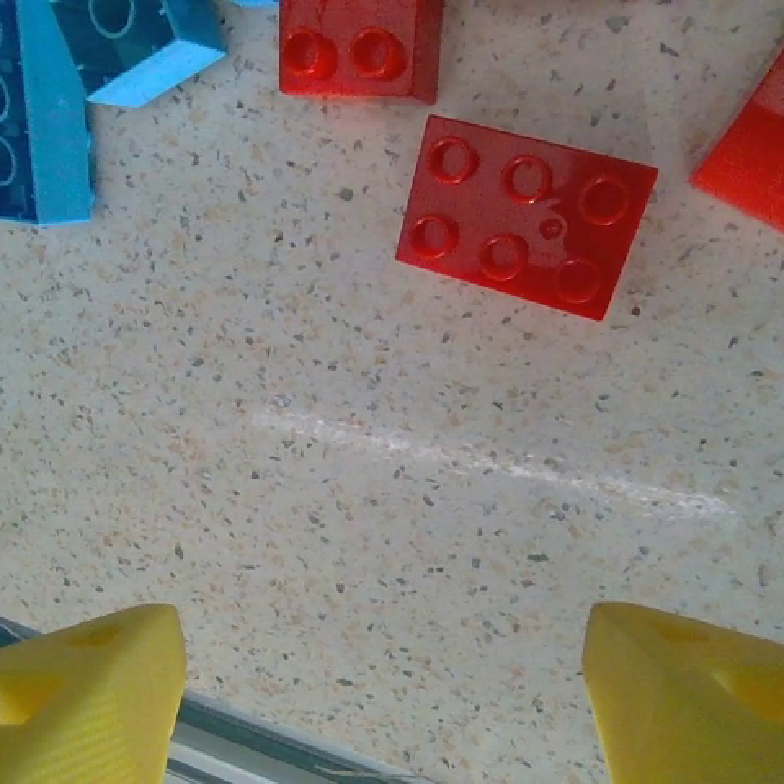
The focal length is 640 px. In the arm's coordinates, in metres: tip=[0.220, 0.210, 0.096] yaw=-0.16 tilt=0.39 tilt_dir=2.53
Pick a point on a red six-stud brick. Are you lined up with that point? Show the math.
Red six-stud brick: pixel (526, 218)
Where the gripper would land: (493, 439)
Error right in the image ≈ 0.009 m
Error up in the image ≈ 0.058 m
Image right, in the arm's axes = (cos(yaw), sin(yaw)) = (cos(-0.16), sin(-0.16)) = (0.987, -0.159)
Image up, in the arm's axes = (-sin(yaw), cos(yaw)) = (0.159, 0.987)
Move = error right × image right + error up × image up = 0.009 × (0.987, -0.159) + 0.058 × (0.159, 0.987) = (0.018, 0.056) m
Target = tip + move = (0.220, 0.210) + (0.018, 0.056) = (0.238, 0.266) m
Length of the move = √(0.018² + 0.056²) = 0.059 m
Lined up (within 0.02 m)? 0.059 ≥ 0.02, so no
